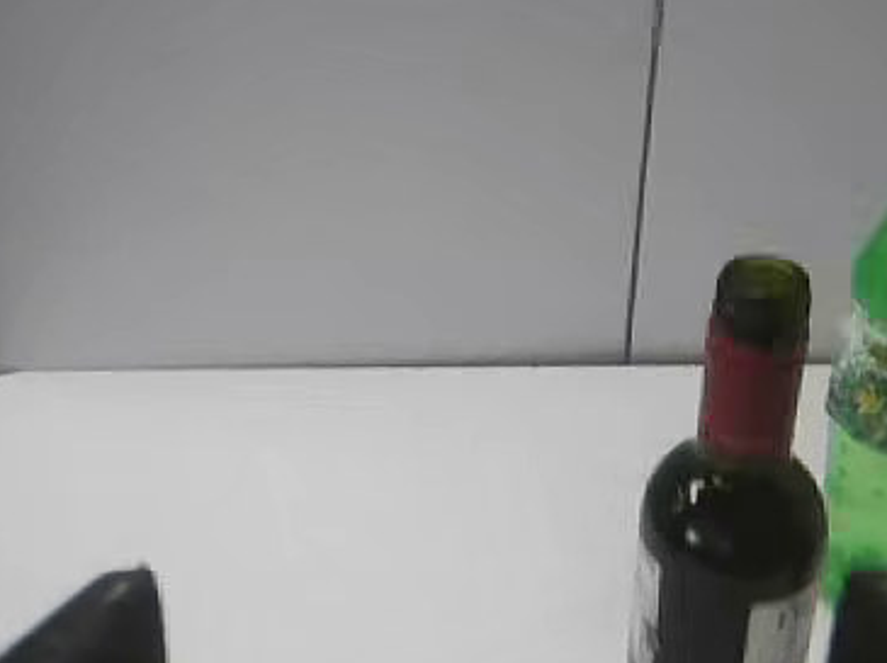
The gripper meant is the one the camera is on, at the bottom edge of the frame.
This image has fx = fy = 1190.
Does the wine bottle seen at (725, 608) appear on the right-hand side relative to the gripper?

Yes.

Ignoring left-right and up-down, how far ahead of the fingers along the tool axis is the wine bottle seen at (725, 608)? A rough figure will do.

21 cm.

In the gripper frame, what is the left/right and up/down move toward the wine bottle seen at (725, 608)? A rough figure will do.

Right: 7 cm, down: 13 cm.

